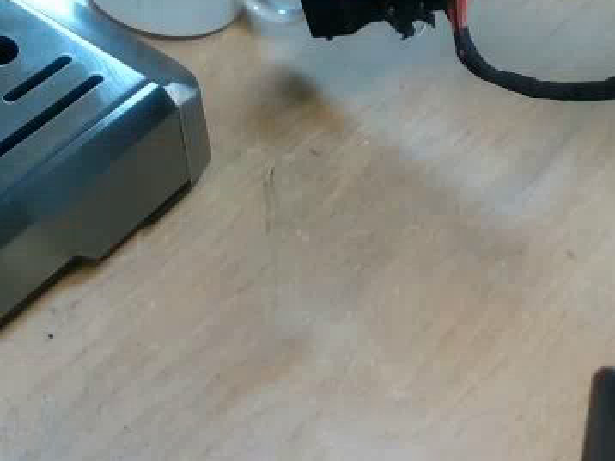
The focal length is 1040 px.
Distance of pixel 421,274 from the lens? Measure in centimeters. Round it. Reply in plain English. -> It's about 42 cm away.
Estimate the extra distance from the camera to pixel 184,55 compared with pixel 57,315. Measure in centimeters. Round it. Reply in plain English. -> Just about 11 cm.
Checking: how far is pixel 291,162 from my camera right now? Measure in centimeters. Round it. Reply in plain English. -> I'd say 45 cm.
